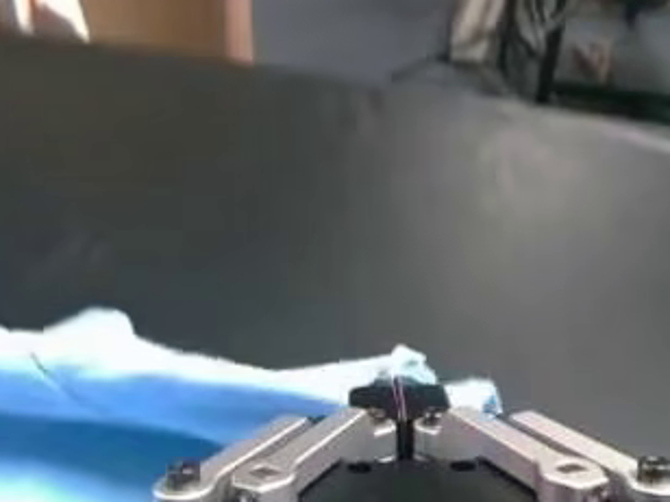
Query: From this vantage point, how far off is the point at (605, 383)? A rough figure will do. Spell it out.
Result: thirty-three centimetres
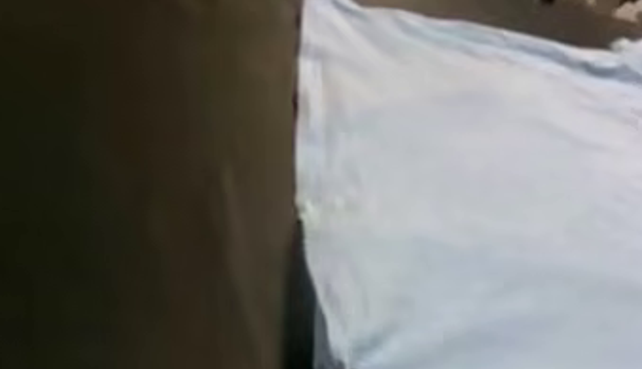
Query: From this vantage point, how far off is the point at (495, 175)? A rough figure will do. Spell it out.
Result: thirty-eight centimetres
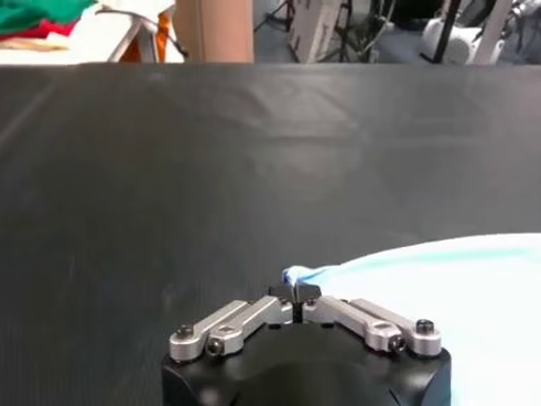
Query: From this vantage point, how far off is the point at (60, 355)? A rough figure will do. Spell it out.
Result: twenty centimetres
